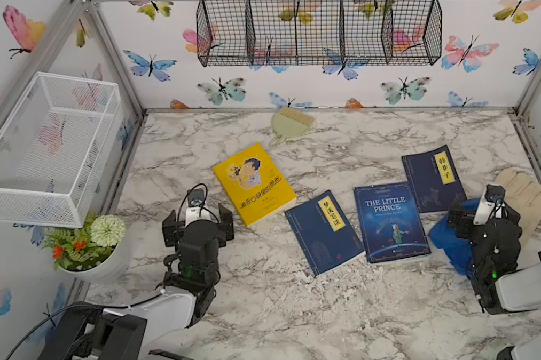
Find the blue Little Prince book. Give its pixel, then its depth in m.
(392, 229), 0.968 m
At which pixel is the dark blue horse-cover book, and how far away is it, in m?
(432, 175), 1.069 m
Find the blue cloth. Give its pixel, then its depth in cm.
(443, 236), 94.4 cm
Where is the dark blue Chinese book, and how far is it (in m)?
(328, 242), 0.943 m
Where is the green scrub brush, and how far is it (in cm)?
(288, 123), 120.3 cm
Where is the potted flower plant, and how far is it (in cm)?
(96, 250), 79.0 cm
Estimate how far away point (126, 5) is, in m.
1.00
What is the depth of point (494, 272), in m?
0.74
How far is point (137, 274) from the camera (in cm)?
90.5
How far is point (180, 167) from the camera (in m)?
1.10
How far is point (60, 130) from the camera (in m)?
0.92
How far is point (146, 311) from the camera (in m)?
0.53
